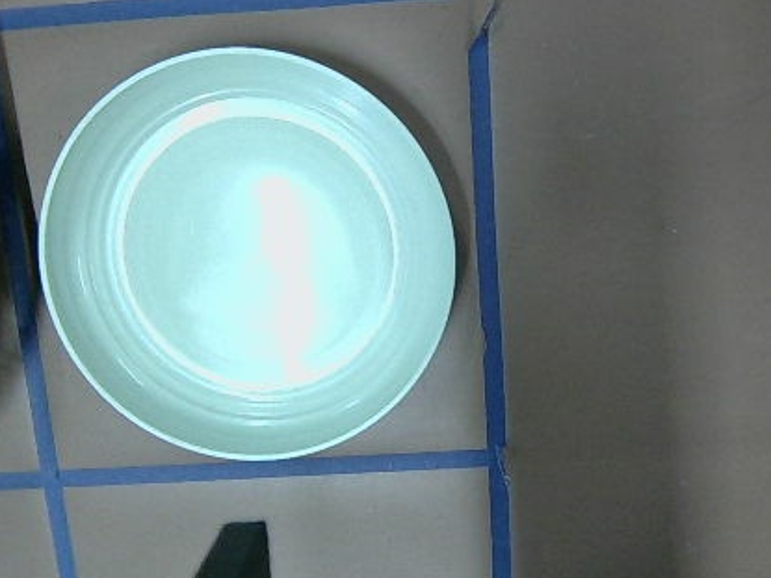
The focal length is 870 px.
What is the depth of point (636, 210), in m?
0.425
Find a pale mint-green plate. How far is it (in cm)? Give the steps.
Position in the image: (246, 244)
Endpoints: (39, 253), (454, 253)
Span in pixels = 454 - 39 = 415 px
True span ≈ 19.4 cm
Distance = focal length * true span / span in pixels = 870 * 19.4 / 415 = 40.7 cm
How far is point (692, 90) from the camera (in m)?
0.412
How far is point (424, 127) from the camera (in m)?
0.417
